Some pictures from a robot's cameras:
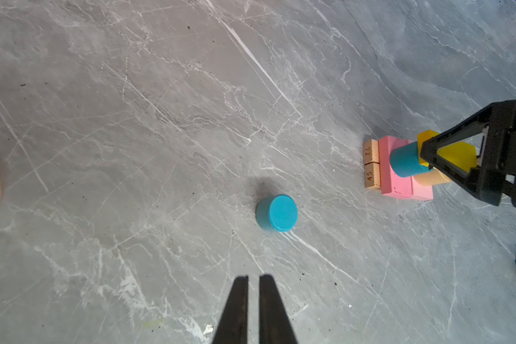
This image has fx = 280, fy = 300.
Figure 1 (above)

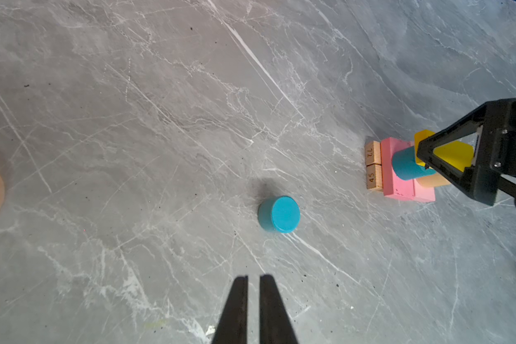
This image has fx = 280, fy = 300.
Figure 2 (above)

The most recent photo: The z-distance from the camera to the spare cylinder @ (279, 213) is 236 millimeters.
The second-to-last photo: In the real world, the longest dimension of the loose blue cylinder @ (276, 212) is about 39 millimeters.
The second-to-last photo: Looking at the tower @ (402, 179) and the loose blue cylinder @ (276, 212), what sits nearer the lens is the loose blue cylinder.
